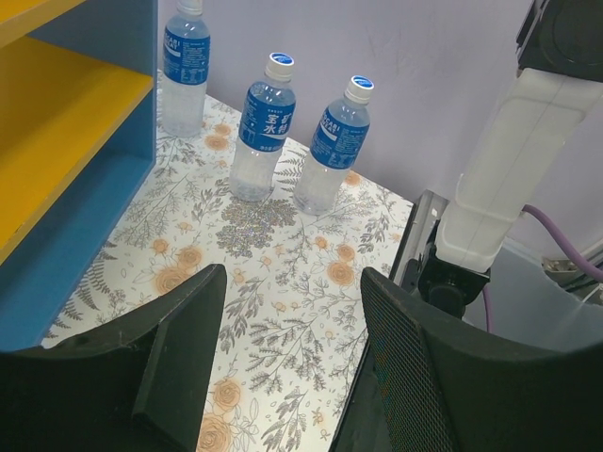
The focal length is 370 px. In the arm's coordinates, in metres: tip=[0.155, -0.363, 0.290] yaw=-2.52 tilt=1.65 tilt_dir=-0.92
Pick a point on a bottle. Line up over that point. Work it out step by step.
Bottle: pixel (268, 108)
Going straight down, the gripper lands at: (207, 446)
Error right in the picture ≈ -0.003 m
Error up in the picture ≈ 0.317 m
Picture right, in the arm's axes = (cos(yaw), sin(yaw)) = (cos(-2.52), sin(-2.52)) = (-0.813, -0.582)
Picture up, in the arm's axes = (-sin(yaw), cos(yaw)) = (0.582, -0.813)
Move = error right × picture right + error up × picture up = -0.003 × (-0.813, -0.582) + 0.317 × (0.582, -0.813) = (0.187, -0.256) m
Goal = tip + move = (0.155, -0.363) + (0.187, -0.256) = (0.342, -0.619) m
Length of the move = √(0.187² + (-0.256)²) = 0.317 m
Already lined up (within 0.02 m)? 0.317 ≥ 0.02, so no
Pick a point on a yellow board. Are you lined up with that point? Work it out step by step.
Yellow board: pixel (66, 99)
Going straight down, the gripper lands at: (207, 446)
Error right in the picture ≈ -0.206 m
Error up in the picture ≈ 0.260 m
Picture right, in the arm's axes = (cos(yaw), sin(yaw)) = (cos(-2.52), sin(-2.52)) = (-0.813, -0.582)
Picture up, in the arm's axes = (-sin(yaw), cos(yaw)) = (0.582, -0.813)
Move = error right × picture right + error up × picture up = -0.206 × (-0.813, -0.582) + 0.260 × (0.582, -0.813) = (0.319, -0.091) m
Goal = tip + move = (0.155, -0.363) + (0.319, -0.091) = (0.474, -0.454) m
Length of the move = √(0.319² + (-0.091)²) = 0.332 m
Lined up (within 0.02 m)? 0.332 ≥ 0.02, so no
